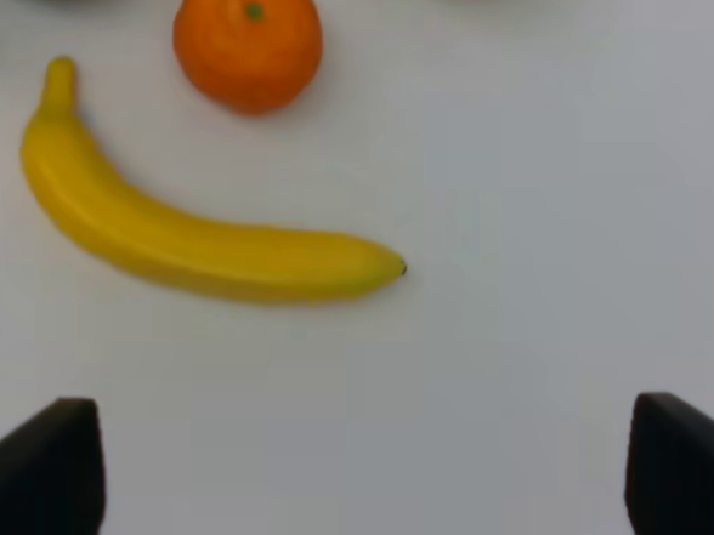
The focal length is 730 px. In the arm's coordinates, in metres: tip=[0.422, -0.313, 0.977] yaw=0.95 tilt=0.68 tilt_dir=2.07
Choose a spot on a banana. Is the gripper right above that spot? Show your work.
Banana: at (194, 238)
Spot straight below the gripper: (183, 418)
Offset right in the image ~ -0.003 m
Offset up in the image ~ 0.079 m
Image right, in the arm's axes = (cos(yaw), sin(yaw)) = (cos(0.95), sin(0.95)) = (0.582, 0.813)
Image up, in the arm's axes = (-sin(yaw), cos(yaw)) = (-0.813, 0.582)
Move = offset right * image right + offset up * image up = -0.003 * (0.582, 0.813) + 0.079 * (-0.813, 0.582) = (-0.066, 0.044) m
Goal = tip + move = (0.422, -0.313) + (-0.066, 0.044) = (0.356, -0.269) m
Distance to move = sqrt((-0.066)**2 + 0.044**2) = 0.079 m
Lined up (within 0.02 m)? 0.079 >= 0.02, so no
